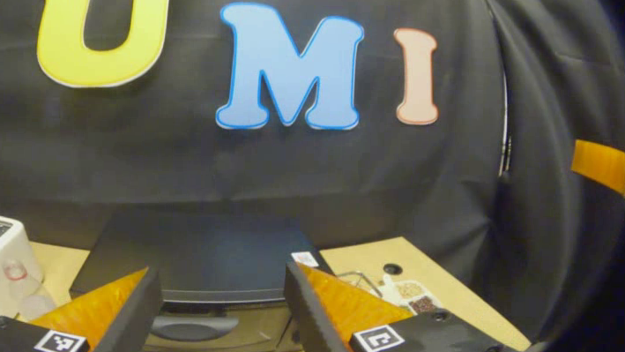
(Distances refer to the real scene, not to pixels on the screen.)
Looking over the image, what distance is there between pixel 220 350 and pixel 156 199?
15.71 inches

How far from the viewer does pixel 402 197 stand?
2.811 feet

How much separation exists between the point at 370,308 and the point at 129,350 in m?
0.097

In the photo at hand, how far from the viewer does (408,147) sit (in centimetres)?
79.0

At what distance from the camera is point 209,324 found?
11.15 inches

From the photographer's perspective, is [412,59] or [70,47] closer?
[70,47]

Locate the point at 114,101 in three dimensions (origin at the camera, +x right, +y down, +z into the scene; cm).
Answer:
(-38.6, -16.6, 43.8)

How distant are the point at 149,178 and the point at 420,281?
725 millimetres

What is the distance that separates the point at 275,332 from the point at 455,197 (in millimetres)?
886

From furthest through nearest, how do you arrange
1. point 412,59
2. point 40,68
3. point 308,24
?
point 412,59 > point 308,24 > point 40,68

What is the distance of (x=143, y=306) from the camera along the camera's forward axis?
9.9cm

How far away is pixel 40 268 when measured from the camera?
0.365 metres

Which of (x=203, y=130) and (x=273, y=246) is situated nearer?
(x=273, y=246)

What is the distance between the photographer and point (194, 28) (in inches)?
18.17

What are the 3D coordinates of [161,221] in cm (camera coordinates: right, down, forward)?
(-25.7, 9.9, 43.9)

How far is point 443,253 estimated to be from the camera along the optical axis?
3.432 ft

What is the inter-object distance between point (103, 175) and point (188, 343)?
43.6 cm

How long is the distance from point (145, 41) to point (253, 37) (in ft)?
0.741

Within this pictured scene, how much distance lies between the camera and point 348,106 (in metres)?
0.666

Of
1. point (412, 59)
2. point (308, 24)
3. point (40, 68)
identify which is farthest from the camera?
point (412, 59)

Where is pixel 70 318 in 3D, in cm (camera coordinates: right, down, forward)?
(-8.2, 6.8, 6.4)

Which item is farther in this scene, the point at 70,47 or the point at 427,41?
the point at 427,41

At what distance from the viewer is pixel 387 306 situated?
0.107m
